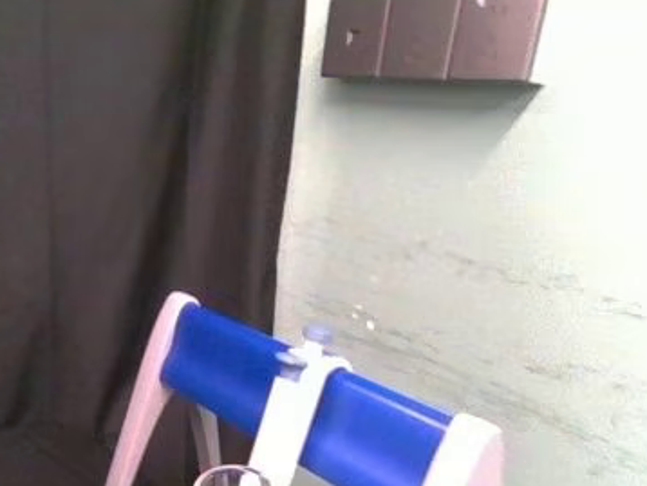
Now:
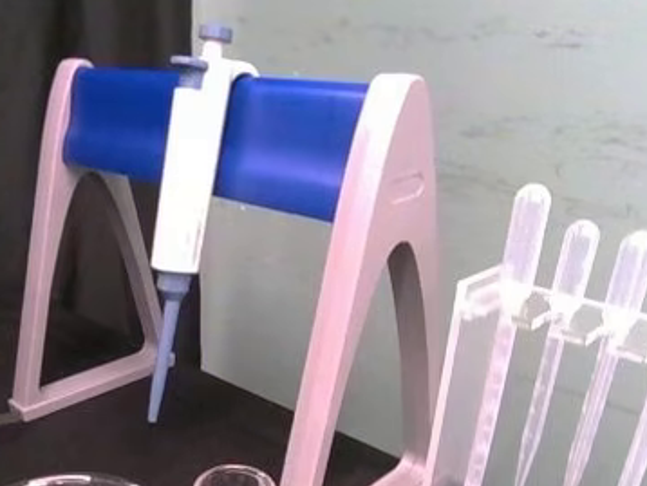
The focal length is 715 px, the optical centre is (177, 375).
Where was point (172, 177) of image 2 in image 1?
[264, 450]
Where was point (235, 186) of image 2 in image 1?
[320, 464]
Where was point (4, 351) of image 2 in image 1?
out of view
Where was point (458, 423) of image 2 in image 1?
out of view
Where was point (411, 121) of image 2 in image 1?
[484, 463]
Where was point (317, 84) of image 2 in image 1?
[403, 400]
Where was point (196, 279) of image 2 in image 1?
hidden
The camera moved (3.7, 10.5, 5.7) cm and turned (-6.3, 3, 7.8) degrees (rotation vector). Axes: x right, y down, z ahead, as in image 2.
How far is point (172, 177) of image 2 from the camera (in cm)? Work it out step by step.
Match in image 1: (264, 450)
Lens distortion: small
With the camera's turn undone = (264, 450) rotated by (6.3, -3, -7.8) degrees = (230, 361)
Shift in y = 361 - 177 = 184 px
Pixels from centre = 361 - 375 = -14 px
Depth = (focal length * move down - pixels from centre * move ahead) / shift = (715 * 10.5 - (-14) * 5.7) / 184 = (7507.5 - (-79.8)) / 184 = 7587.3 / 184 = 41.2 cm
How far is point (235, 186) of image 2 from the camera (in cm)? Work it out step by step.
Match in image 1: (320, 464)
Lens distortion: small
With the camera's turn undone = (320, 464) rotated by (6.3, -3, -7.8) degrees = (286, 367)
Shift in y = 367 - 186 = 181 px
Pixels from centre = 367 - 375 = -8 px
Depth = (focal length * move down - pixels from centre * move ahead) / shift = (715 * 10.5 - (-8) * 5.7) / 181 = (7507.5 - (-45.6)) / 181 = 7553.1 / 181 = 41.7 cm
